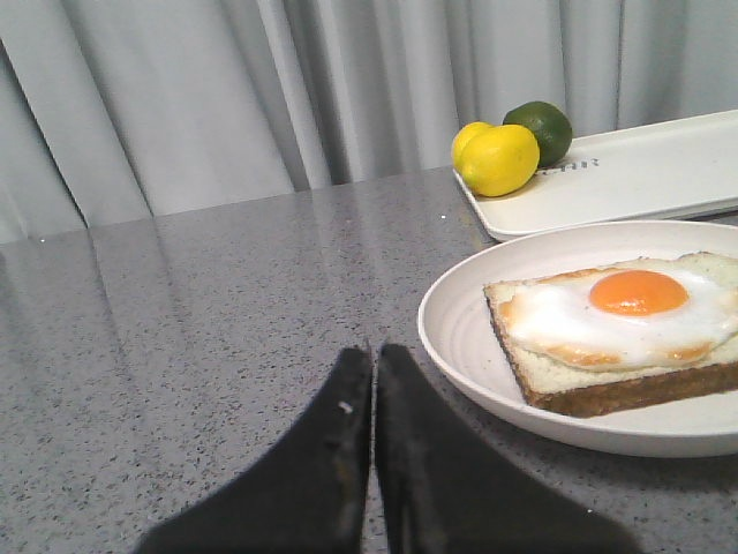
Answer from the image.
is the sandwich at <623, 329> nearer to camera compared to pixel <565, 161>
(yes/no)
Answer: Yes
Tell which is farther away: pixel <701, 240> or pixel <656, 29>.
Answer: Probably pixel <656, 29>.
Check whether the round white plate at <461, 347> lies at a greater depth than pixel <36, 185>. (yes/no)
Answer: No
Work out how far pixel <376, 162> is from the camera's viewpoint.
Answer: Approximately 28.8 in.
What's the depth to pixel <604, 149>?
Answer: The camera is 23.9 in from pixel <604, 149>.
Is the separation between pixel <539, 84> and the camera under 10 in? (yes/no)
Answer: No
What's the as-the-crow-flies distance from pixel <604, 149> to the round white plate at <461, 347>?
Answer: Straight line: 16.1 in.
